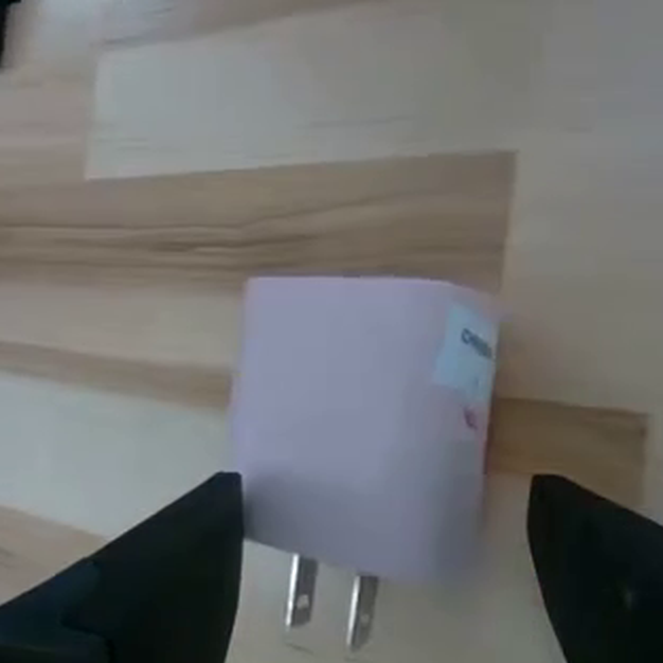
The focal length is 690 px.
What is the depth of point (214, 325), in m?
0.150
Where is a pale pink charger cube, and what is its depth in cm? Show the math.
Location: (359, 443)
Opposite edges: (233, 450), (484, 472)
Size in pixels = sqrt((484 - 233)^2 + (472 - 450)^2) = 252 px
Actual size: about 3.9 cm
Distance = focal length * actual size / size in pixels = 690 * 3.9 / 252 = 10.7 cm
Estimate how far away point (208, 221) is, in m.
0.152
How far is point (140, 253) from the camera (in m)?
0.163
